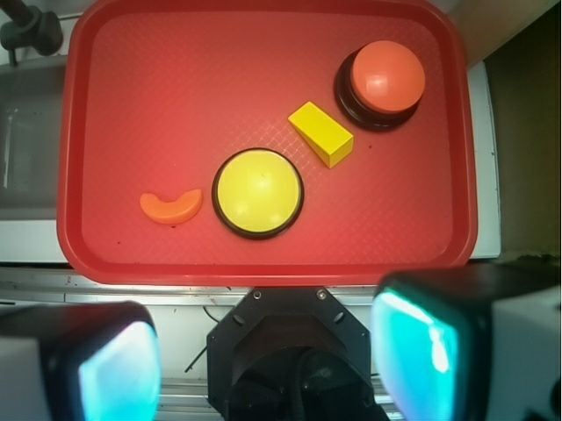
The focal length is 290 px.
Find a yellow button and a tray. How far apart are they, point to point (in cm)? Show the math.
Yellow button: pixel (258, 195), depth ≈ 24.7 cm
Tray: pixel (178, 85), depth ≈ 28.7 cm
Gap in the image plane ≈ 14.0 cm
Depth gap = 28.7 - 24.7 = 4.0 cm
Total distance = √(gap in the image plane² + depth gap²) = √(14.0² + 4.0²) = 14.6 cm
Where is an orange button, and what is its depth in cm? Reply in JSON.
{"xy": [387, 72], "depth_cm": 24.9}
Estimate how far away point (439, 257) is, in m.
0.282
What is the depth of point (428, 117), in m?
0.291
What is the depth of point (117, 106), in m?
0.284
